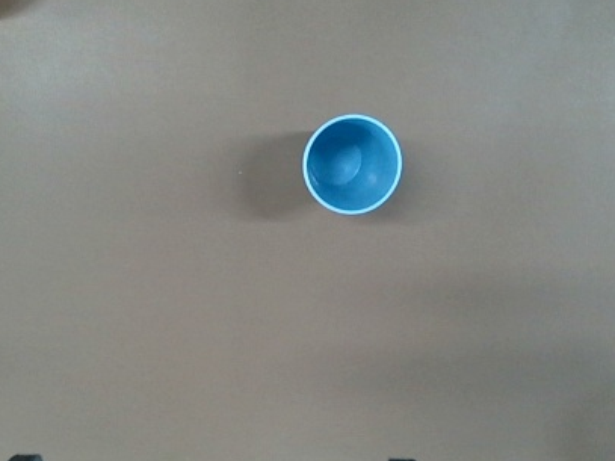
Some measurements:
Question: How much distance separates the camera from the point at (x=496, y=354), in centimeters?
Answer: 62.1 cm

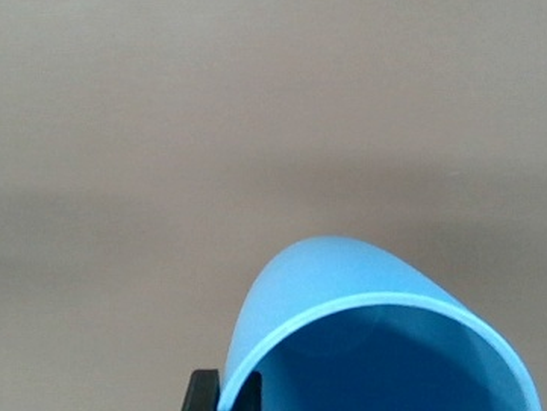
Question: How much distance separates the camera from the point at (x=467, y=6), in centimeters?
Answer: 39.1 cm

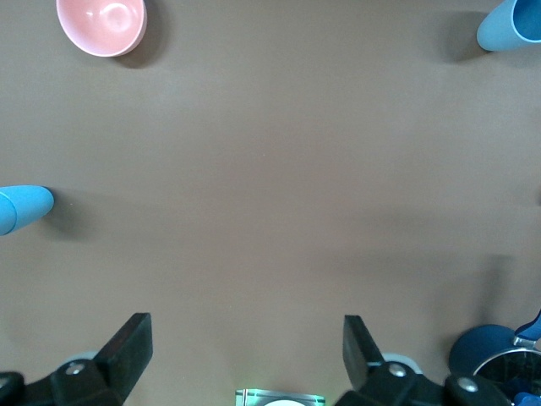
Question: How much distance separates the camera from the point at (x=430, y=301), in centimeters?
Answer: 64.7 cm

